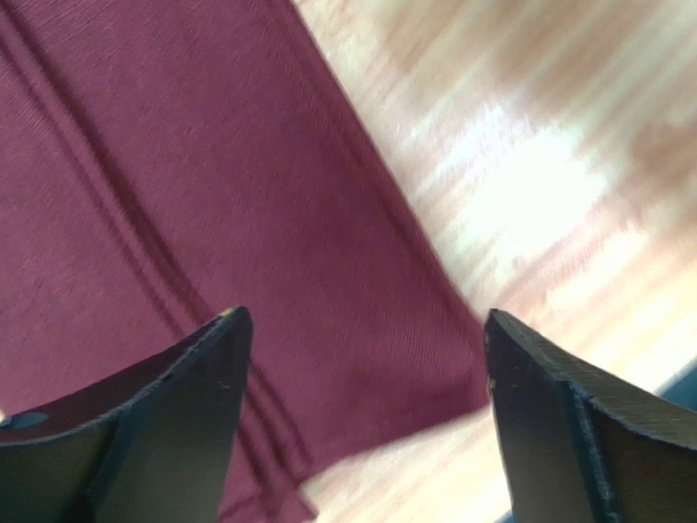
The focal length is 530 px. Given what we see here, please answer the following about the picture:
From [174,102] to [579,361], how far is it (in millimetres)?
150

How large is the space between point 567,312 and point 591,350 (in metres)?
0.018

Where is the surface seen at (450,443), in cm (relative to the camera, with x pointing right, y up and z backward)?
(4.0, -7.0, -20.4)

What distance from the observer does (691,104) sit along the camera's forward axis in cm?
17.2

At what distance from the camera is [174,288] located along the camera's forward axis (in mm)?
195

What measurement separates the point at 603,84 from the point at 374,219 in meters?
0.089

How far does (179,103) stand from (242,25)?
3.3cm

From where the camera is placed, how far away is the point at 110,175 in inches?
7.38

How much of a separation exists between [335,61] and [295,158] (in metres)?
0.035

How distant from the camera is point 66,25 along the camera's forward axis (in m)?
0.178

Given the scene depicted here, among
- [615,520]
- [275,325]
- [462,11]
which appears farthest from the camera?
[275,325]

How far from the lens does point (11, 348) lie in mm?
206

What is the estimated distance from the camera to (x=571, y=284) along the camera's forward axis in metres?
0.188

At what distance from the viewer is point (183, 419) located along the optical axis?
0.314 feet

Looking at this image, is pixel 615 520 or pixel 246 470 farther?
pixel 246 470

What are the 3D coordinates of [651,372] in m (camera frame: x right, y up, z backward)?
(0.113, -0.042, -0.193)

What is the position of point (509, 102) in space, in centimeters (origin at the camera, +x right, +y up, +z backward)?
(5.4, 5.4, -17.6)

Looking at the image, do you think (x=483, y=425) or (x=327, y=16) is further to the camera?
(x=483, y=425)

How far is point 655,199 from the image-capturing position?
0.590ft

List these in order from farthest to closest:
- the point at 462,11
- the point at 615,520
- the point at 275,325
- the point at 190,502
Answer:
the point at 275,325 > the point at 462,11 > the point at 190,502 > the point at 615,520

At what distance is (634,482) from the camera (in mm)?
63

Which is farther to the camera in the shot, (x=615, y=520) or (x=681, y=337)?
(x=681, y=337)

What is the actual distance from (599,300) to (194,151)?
0.153 metres
